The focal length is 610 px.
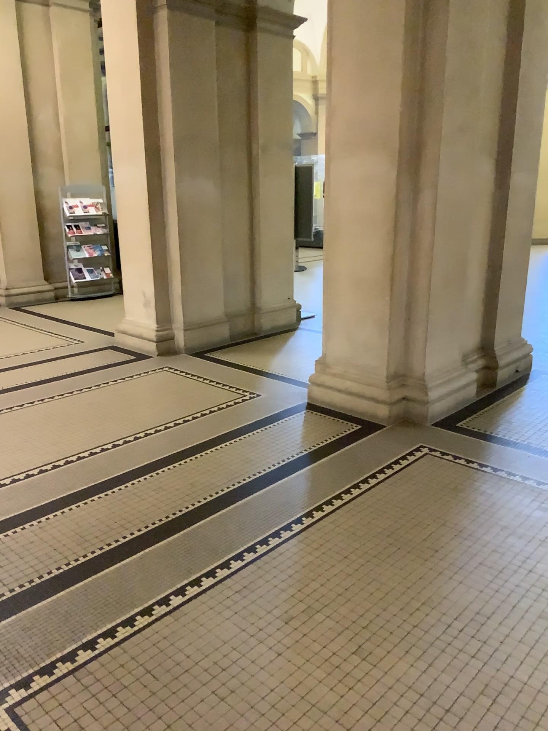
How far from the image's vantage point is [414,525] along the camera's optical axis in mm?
2852

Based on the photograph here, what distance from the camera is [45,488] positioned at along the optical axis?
10.6ft

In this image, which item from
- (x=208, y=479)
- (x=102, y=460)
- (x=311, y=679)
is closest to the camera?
(x=311, y=679)

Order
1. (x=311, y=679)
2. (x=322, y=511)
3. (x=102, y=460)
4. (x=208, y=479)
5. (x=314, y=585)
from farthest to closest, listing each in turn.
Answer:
(x=102, y=460) > (x=208, y=479) > (x=322, y=511) > (x=314, y=585) > (x=311, y=679)

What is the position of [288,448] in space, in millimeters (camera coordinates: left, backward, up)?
(-95, -3742, -560)

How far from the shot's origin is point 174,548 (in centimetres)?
268

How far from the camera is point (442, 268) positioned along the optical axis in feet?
13.6

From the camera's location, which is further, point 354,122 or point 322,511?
point 354,122

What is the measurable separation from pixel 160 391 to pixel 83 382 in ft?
2.23

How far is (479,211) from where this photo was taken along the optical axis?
420 cm

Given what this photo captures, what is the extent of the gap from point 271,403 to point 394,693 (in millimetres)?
2752

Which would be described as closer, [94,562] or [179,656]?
[179,656]

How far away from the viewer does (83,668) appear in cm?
201

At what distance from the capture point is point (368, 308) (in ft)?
13.5

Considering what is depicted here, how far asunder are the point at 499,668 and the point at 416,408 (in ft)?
7.40

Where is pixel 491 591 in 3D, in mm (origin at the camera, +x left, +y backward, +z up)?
(-855, -2379, -916)

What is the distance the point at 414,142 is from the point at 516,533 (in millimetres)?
2425

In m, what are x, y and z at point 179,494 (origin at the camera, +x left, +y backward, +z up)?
(0.49, -3.18, -0.71)

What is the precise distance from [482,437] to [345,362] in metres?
1.05

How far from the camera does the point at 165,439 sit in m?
3.87

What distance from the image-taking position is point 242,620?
2.23 meters

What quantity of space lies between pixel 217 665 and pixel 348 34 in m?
3.49

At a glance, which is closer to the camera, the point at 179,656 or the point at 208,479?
the point at 179,656
